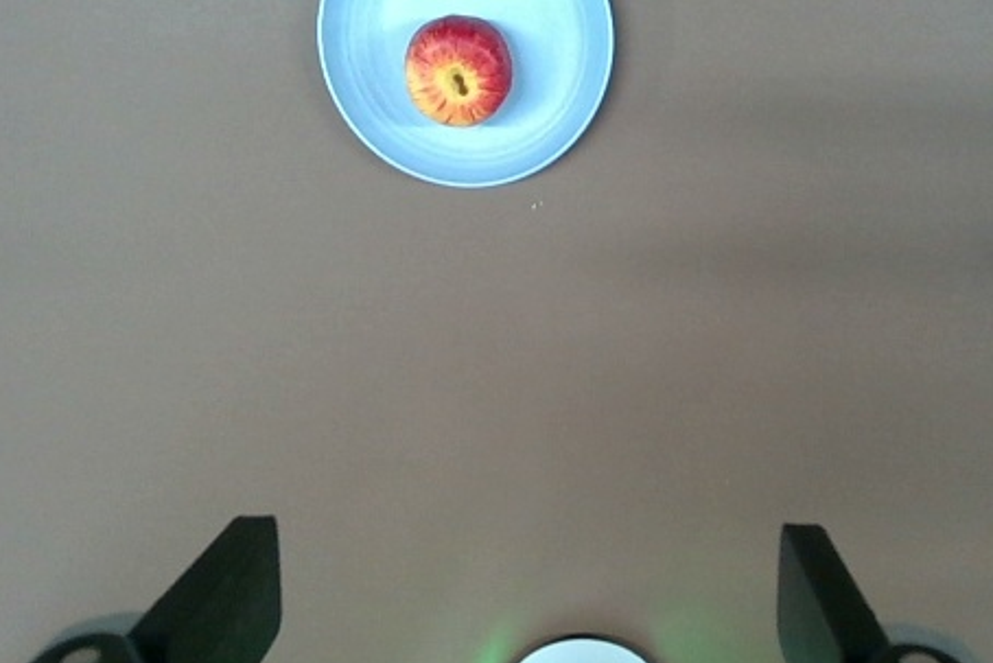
Where does the apple at pixel 458,66 sit relative to the end effector, in its frame, along all three axes? Reply in plain English. -> 70 mm to the left, 146 mm up and 387 mm forward, relative to the hand.
